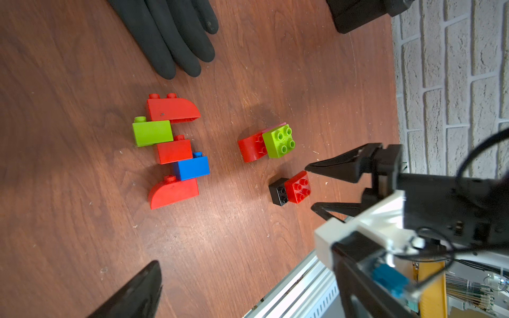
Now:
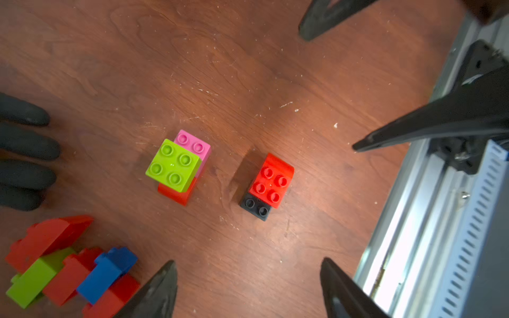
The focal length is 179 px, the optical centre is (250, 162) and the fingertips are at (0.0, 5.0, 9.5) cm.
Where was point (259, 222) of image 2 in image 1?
[271, 205]
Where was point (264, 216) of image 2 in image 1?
[282, 204]
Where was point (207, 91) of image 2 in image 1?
[291, 108]
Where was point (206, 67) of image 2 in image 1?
[298, 95]
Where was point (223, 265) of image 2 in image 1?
[241, 215]
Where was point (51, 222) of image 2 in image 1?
[188, 104]
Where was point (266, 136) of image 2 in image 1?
[299, 160]
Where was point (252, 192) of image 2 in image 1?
[287, 185]
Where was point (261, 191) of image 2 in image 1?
[296, 189]
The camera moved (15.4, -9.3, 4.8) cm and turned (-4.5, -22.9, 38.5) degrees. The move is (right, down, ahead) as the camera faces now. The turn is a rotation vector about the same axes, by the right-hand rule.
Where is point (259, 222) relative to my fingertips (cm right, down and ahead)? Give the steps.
Same point in image 1: (271, 205)
Lens distortion: small
With the camera's turn undone = (271, 205) rotated by (4.5, 22.9, -38.5) degrees = (368, 146)
Shift in x = 368 - 259 = 109 px
Pixels from centre = 368 - 250 = 118 px
Depth = (focal length × move right - pixels from centre × move ahead) / shift = (179 × 15.4 - 118 × 4.8) / 109 = (2756.6 - 566.4) / 109 = 2190.2 / 109 = 20.1 cm
Right of the camera ≈ 1.0 cm
Down from the camera ≈ 6.3 cm
Offset = (right, down, depth) - fingertips = (1.0, 6.3, 20.1) - (0.0, 5.0, 9.5) = (1.0, 1.3, 10.6) cm
If I closed now, would that point be between the fingertips? no
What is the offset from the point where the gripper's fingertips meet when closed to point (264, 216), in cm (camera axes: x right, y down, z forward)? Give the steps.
Same point in image 1: (282, 204)
Lens distortion: small
With the camera's turn undone = (282, 204) rotated by (4.5, 22.9, -38.5) degrees = (380, 136)
Shift in x = 380 - 264 = 116 px
Pixels from centre = 380 - 250 = 130 px
Depth = (focal length × move right - pixels from centre × move ahead) / shift = (179 × 15.4 - 130 × 4.8) / 116 = (2756.6 - 624) / 116 = 2132.6 / 116 = 18.4 cm
Right of the camera ≈ 1.4 cm
Down from the camera ≈ 5.2 cm
Offset = (right, down, depth) - fingertips = (1.4, 5.2, 18.4) - (0.0, 5.0, 9.5) = (1.4, 0.2, 8.9) cm
If I closed now, would that point be between the fingertips? no
